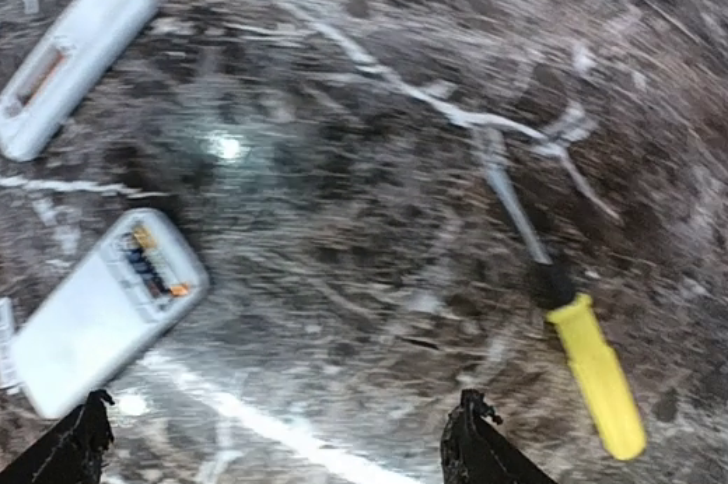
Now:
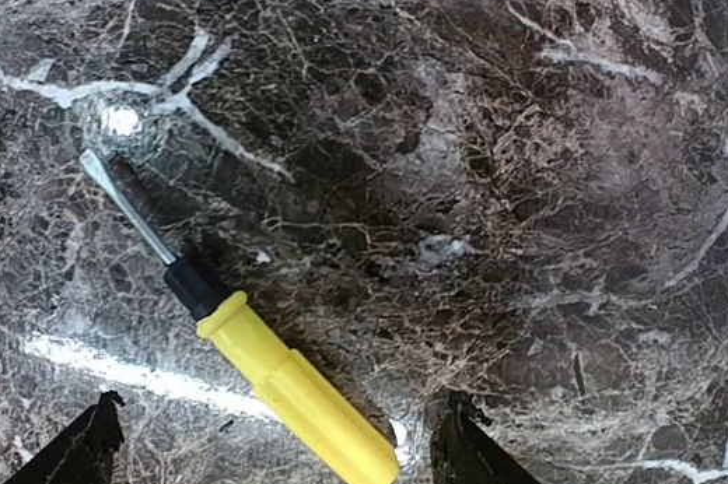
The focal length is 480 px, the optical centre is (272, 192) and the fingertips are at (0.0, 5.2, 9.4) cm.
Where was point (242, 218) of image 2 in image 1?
[586, 244]
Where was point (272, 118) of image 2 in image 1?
[615, 179]
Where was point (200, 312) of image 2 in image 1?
[563, 302]
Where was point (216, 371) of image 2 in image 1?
[536, 355]
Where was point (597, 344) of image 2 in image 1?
out of view
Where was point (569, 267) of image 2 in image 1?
out of view
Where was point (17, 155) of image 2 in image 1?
[403, 150]
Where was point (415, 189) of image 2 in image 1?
[684, 247]
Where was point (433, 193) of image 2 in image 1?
[693, 251]
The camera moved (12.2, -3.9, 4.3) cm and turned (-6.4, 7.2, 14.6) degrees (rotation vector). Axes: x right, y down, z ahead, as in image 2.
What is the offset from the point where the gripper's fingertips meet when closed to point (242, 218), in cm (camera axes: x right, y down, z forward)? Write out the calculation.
Match in image 1: (586, 244)
Lens distortion: too large to triangulate
Depth by eye ≈ 15.1 cm
Right of the camera = (x - centre x) · depth / focal length = (242 - 272) · 15.1 / 480 = -0.9 cm
Down from the camera = (y - centre y) · depth / focal length = (218 - 192) · 15.1 / 480 = 0.8 cm
From the fingertips = (right, down, depth) - fingertips = (-0.9, 0.8, 15.1) - (0.0, 5.2, 9.4) = (-0.9, -4.4, 5.7) cm
Between the fingers? no
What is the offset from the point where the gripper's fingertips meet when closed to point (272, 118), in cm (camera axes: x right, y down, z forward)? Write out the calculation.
Match in image 1: (615, 179)
Lens distortion: too large to triangulate
Depth by eye ≈ 14.8 cm
Right of the camera = (x - centre x) · depth / focal length = (272 - 272) · 14.8 / 480 = 0.0 cm
Down from the camera = (y - centre y) · depth / focal length = (118 - 192) · 14.8 / 480 = -2.3 cm
From the fingertips = (right, down, depth) - fingertips = (0.0, -2.3, 14.8) - (0.0, 5.2, 9.4) = (0.0, -7.5, 5.4) cm
Between the fingers? no
